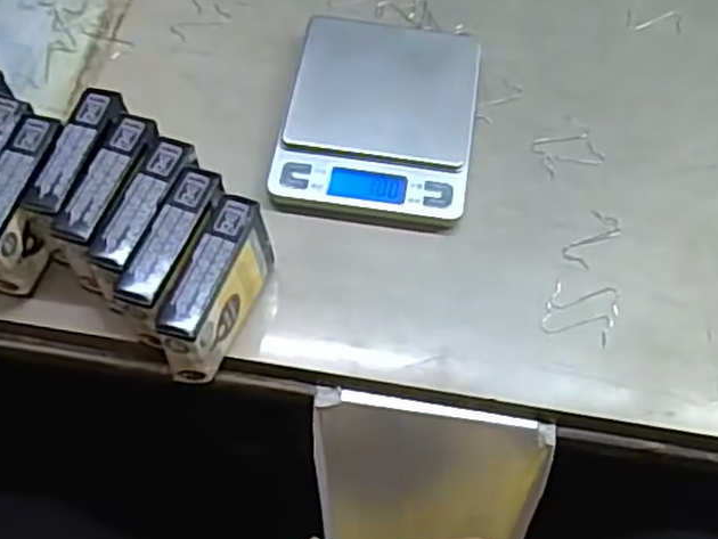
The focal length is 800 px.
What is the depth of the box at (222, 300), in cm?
37.0
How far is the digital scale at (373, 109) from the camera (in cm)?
44.4
